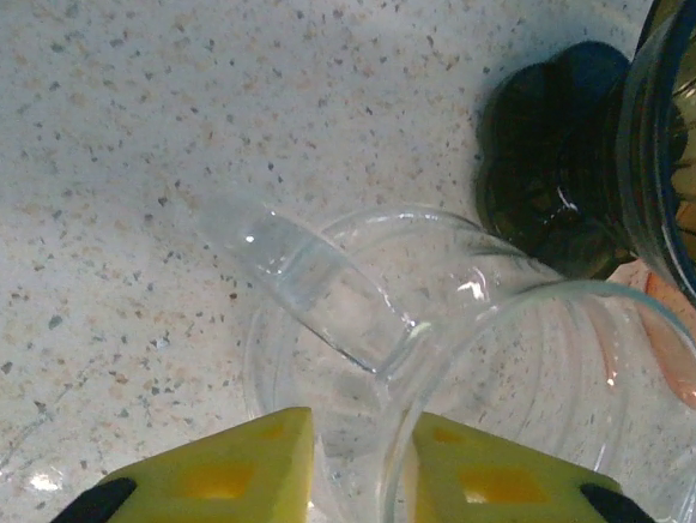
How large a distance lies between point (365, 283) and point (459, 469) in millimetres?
108

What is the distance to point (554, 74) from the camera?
17.4 cm

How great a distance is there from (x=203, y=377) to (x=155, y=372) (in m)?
0.015

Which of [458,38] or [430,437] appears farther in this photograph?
[458,38]

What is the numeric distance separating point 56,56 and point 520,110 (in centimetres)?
15.6

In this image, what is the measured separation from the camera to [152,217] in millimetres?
149

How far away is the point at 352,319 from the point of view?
0.172 meters

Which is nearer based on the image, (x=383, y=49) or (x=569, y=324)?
(x=383, y=49)

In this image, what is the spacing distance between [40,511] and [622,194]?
198 mm

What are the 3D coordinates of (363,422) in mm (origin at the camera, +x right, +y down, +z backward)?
(6, 61, -177)

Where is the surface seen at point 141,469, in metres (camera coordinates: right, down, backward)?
(-0.029, 0.030, -0.066)

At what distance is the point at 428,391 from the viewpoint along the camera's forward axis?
18.5 centimetres

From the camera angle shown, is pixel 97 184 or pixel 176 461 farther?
pixel 97 184

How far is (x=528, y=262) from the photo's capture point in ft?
0.624

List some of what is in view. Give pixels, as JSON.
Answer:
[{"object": "clear dripper", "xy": [566, 384]}]

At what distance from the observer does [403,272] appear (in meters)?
0.177

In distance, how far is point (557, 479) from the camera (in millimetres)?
64

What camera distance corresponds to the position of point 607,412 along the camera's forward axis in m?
0.216
